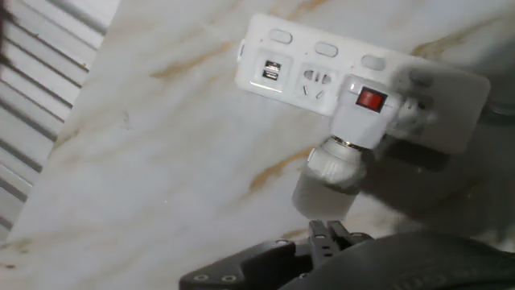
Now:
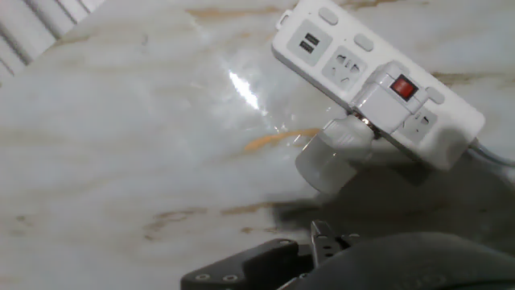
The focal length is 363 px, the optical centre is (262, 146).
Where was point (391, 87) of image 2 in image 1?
[357, 103]
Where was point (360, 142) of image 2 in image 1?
[347, 167]
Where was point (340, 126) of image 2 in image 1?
[321, 156]
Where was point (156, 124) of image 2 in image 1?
[164, 189]
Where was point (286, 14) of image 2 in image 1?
[243, 43]
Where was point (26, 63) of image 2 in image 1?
[39, 171]
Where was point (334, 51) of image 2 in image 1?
[299, 70]
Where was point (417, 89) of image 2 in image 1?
[385, 96]
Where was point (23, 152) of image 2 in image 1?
[66, 247]
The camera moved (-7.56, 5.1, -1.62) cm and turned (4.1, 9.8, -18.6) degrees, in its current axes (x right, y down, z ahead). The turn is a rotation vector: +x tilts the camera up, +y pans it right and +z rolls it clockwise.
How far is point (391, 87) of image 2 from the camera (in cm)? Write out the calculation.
Same point in image 1: (357, 103)
Lens distortion: small
Without the rotation = (357, 103) rotated by (-4.1, -9.8, 18.6) degrees = (298, 151)
Disparity in x = 298 - 391 = -93 px
Pixels from centre = 298 - 262 = 36 px
Depth = (focal length * move right - pixels from centre * move ahead) / disparity = (363 * (-7.56) - 36 * (-1.62)) / (-93) = (-2744.28 - (-58.32)) / (-93) = -2685.96 / (-93) = 28.9 cm
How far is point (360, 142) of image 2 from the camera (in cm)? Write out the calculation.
Same point in image 1: (347, 167)
Lens distortion: small
Without the rotation = (347, 167) rotated by (-4.1, -9.8, 18.6) degrees = (270, 208)
Disparity in x = 270 - 360 = -90 px
Pixels from centre = 270 - 262 = 8 px
Depth = (focal length * move right - pixels from centre * move ahead) / disparity = (363 * (-7.56) - 8 * (-1.62)) / (-90) = (-2744.28 - (-12.96)) / (-90) = -2731.32 / (-90) = 30.3 cm
